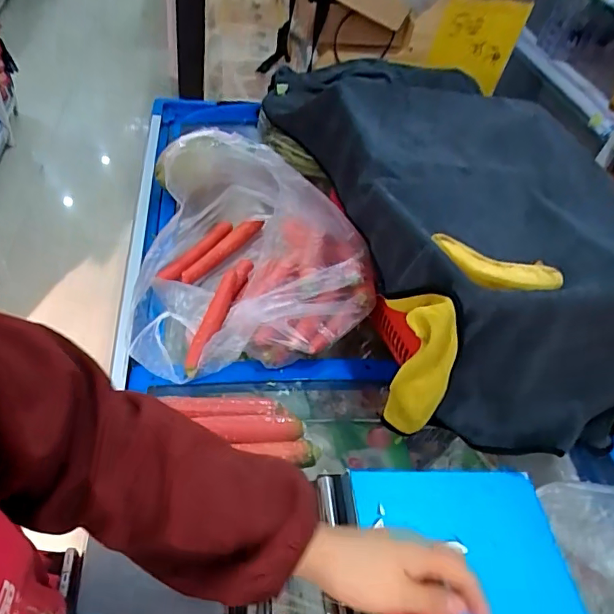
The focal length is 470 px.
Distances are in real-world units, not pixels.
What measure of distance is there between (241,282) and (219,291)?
0.167 ft

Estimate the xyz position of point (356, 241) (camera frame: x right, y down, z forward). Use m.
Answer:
(0.070, -0.096, 0.797)

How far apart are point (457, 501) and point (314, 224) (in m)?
0.48

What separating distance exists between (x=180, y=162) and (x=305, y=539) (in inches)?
27.92

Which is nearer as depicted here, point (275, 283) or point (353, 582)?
point (353, 582)

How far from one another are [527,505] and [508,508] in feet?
0.06

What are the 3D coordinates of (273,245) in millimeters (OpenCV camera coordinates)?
(-61, -95, 793)

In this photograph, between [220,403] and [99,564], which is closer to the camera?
[99,564]

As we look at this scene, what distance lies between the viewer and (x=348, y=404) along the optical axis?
0.93m

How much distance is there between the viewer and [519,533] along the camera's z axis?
0.43 metres

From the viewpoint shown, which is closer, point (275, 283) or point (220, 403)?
point (220, 403)

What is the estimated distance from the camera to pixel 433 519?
437 millimetres

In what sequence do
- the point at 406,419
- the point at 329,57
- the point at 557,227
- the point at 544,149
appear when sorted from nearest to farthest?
the point at 406,419
the point at 557,227
the point at 544,149
the point at 329,57

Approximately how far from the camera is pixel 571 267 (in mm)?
680

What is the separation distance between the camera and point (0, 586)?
17.4 cm

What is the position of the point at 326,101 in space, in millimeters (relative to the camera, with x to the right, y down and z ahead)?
(24, -389, 1013)

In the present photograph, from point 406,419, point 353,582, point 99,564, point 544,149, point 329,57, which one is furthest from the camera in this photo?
point 329,57

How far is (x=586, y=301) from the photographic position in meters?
0.61

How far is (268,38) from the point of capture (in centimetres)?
183.7

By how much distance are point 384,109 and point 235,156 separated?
346 millimetres

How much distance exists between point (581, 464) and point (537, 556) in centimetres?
38.0

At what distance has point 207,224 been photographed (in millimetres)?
951

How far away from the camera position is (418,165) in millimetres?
795
